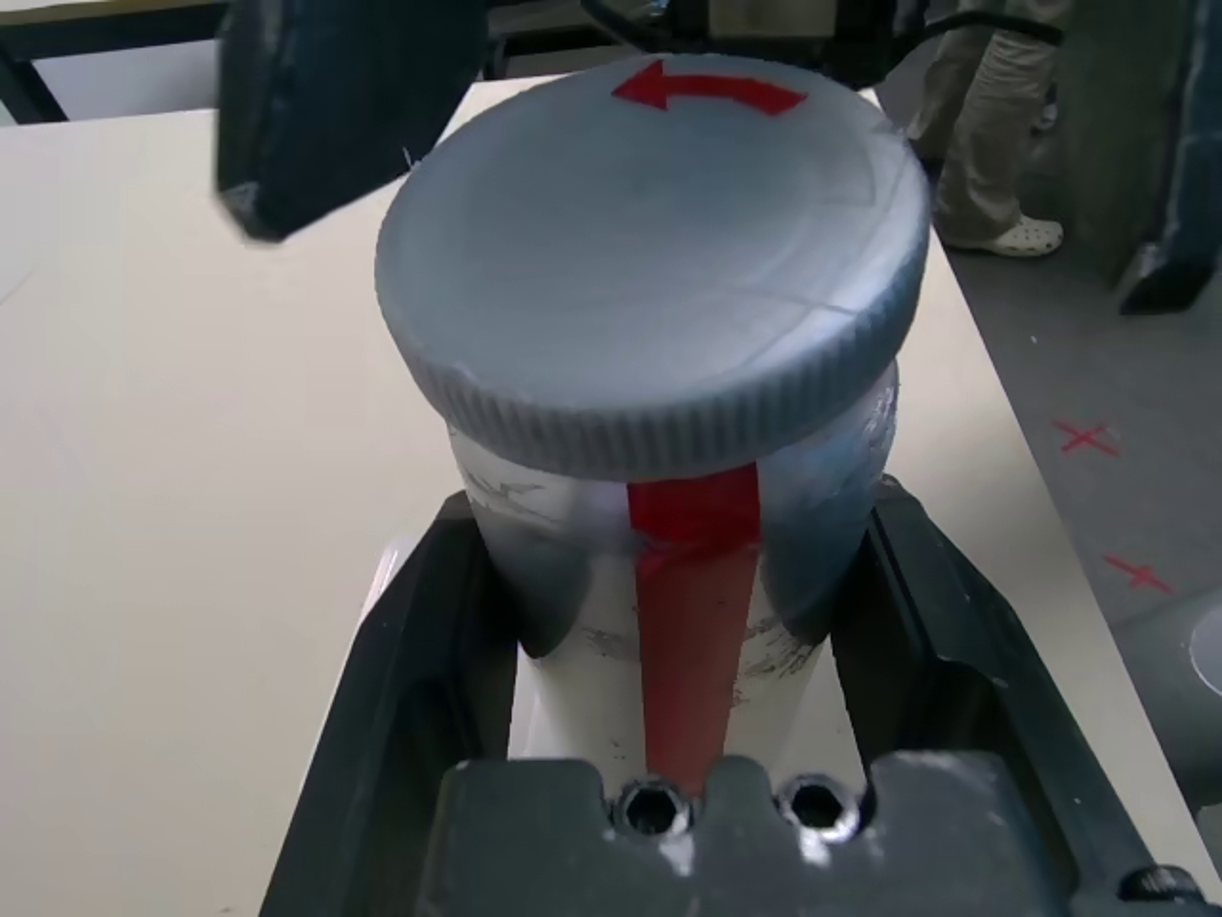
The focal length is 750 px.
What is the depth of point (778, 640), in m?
0.103
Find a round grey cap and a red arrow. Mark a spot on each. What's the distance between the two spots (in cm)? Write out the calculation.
Round grey cap: pixel (652, 268), depth ≈ 7.3 cm
Red arrow: pixel (652, 86), depth ≈ 9.1 cm
Offset across the image ≈ 2.7 cm
Depth offset = 9.1 − 7.3 = 1.8 cm
Straight-line distance = √(offset across the image² + depth offset²) = √(2.7² + 1.8²) = 3.2 cm
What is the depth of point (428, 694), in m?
0.088
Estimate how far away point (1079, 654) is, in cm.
27.3
